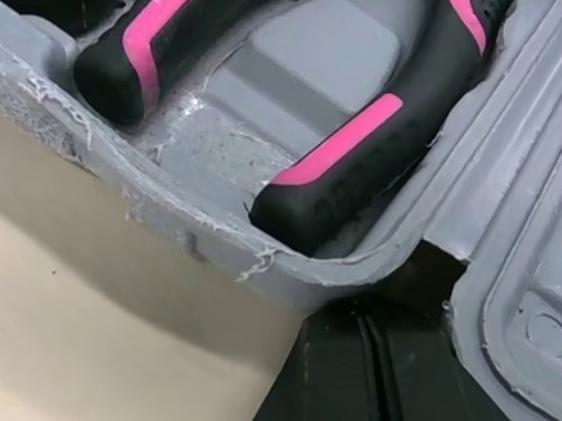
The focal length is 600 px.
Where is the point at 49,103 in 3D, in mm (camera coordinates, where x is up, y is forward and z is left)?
(15, 87, 32)

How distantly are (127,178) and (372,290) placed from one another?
37mm

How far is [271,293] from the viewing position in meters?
0.087

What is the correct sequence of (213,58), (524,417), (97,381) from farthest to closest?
(213,58) > (97,381) > (524,417)

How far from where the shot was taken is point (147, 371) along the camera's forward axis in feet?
0.313

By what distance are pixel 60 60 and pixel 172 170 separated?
0.078ft

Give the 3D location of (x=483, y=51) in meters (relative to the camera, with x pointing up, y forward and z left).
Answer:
(0.030, 0.115, -0.038)

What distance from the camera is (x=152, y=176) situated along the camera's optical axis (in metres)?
0.084

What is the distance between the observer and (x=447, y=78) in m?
0.109

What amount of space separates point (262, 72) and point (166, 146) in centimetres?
2.4

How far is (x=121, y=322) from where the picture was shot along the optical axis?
99 millimetres

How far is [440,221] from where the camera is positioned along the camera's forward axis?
3.49 inches

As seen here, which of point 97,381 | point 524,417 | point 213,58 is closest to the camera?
point 524,417

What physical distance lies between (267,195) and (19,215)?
46 mm

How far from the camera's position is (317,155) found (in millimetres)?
95

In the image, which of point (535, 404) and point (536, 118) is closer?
point (535, 404)

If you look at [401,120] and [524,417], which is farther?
[401,120]

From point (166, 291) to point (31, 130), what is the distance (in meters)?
0.033

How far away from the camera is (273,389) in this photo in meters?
0.076

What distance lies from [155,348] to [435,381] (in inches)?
1.92

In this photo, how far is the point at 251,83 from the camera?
114 millimetres

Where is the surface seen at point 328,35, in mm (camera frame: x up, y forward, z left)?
(34, 122, -9)

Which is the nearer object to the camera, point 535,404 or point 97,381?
point 535,404
